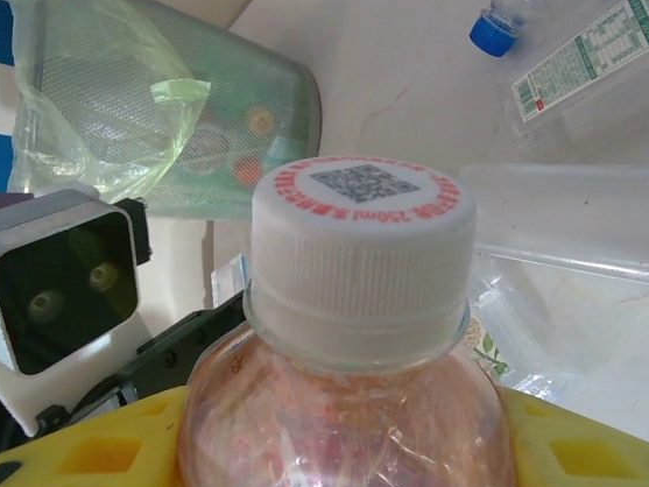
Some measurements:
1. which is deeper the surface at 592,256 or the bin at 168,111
bin at 168,111
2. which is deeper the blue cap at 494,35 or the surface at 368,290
blue cap at 494,35
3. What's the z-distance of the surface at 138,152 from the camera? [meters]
0.404
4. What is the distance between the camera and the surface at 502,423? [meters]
0.075
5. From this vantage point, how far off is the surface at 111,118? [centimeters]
38.3
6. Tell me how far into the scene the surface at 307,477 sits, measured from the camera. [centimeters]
6.4
